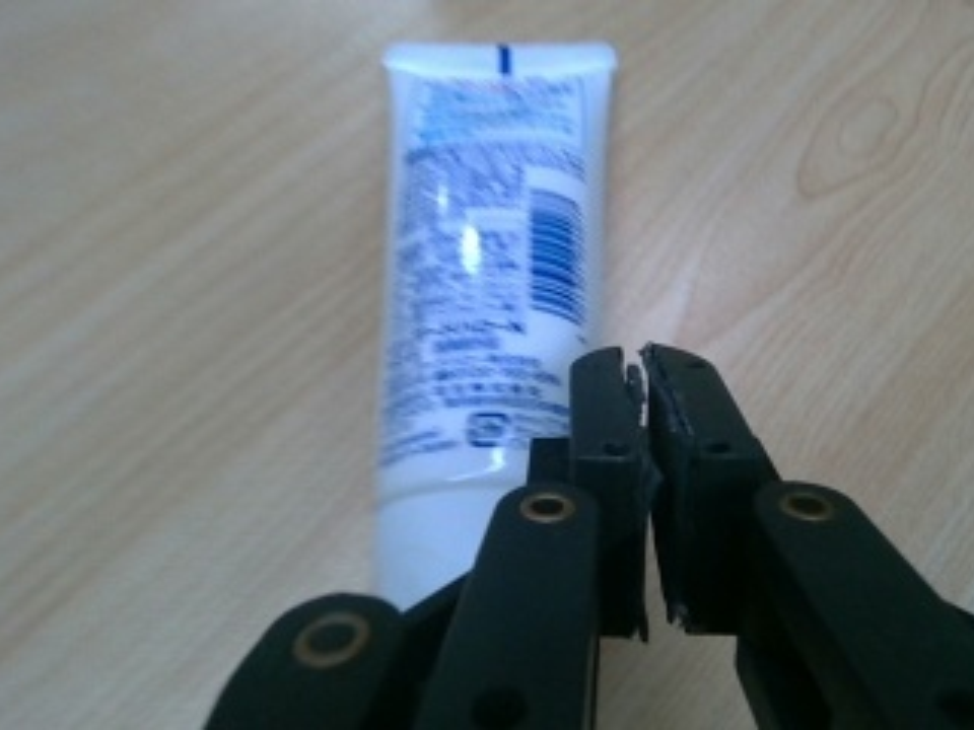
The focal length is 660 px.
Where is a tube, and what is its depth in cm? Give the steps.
Position in the image: (485, 260)
Edge pixels: (385, 322), (598, 327)
Size in pixels = √((598 − 385)² + (327 − 322)²) = 213 px
True size ≈ 4.0 cm
Distance from the camera = focal length × true size ÷ size in pixels = 660 × 4.0 ÷ 213 = 12.4 cm
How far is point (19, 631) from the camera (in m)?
0.126
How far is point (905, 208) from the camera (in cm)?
17.1
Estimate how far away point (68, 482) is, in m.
0.137
